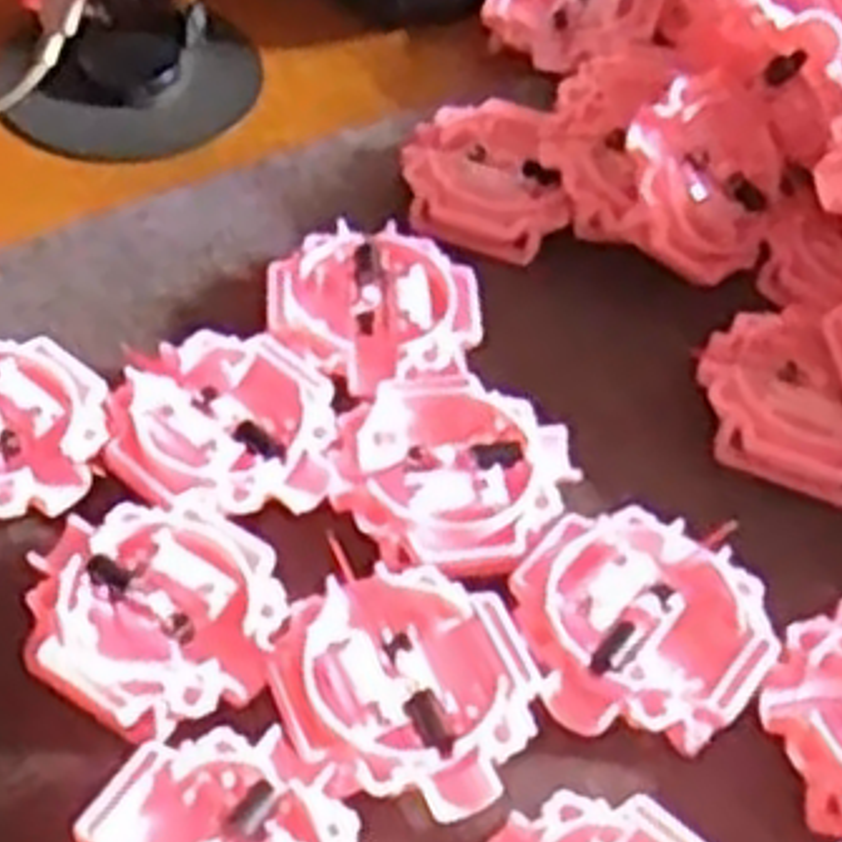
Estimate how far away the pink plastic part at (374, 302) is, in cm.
41.0
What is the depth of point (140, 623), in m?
0.337
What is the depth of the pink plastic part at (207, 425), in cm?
38.3
